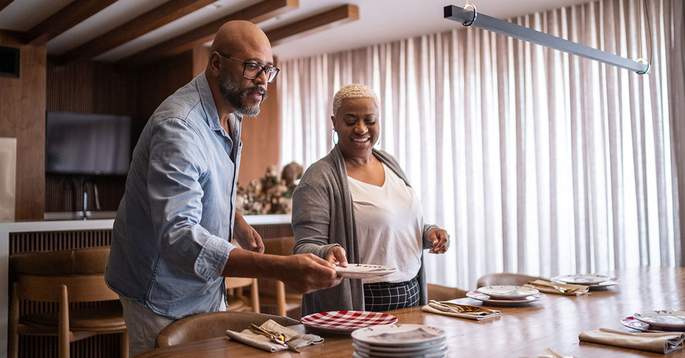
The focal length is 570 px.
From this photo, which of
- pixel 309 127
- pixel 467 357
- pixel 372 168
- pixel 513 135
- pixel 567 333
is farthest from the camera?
pixel 309 127

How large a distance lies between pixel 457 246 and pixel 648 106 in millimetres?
1927

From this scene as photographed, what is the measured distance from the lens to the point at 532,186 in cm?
475

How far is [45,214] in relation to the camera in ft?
19.1

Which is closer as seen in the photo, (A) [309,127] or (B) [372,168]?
(B) [372,168]

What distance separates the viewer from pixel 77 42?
18.4 ft

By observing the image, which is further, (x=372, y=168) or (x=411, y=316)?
(x=372, y=168)

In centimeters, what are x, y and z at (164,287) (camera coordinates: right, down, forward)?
(-48, 29, 154)

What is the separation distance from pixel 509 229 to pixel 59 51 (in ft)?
15.7

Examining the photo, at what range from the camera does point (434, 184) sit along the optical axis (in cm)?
542

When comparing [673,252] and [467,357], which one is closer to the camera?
[467,357]

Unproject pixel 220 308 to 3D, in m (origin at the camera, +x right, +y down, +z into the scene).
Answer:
(-0.38, 0.40, 1.79)

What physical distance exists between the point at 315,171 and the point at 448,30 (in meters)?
3.66

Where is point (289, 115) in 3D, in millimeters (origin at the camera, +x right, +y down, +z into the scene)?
(-606, -727, 6570)

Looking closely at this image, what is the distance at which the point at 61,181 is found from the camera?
19.8 ft

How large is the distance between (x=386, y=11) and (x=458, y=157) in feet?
4.78

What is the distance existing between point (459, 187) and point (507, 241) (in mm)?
653

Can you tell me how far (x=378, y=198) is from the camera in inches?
80.4

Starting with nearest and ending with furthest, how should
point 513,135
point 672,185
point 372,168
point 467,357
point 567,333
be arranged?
point 467,357 → point 567,333 → point 372,168 → point 672,185 → point 513,135

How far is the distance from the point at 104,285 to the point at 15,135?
3.40m

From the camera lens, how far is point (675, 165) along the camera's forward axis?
3904 mm

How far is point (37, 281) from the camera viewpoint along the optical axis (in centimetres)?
257

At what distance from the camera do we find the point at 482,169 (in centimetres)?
502
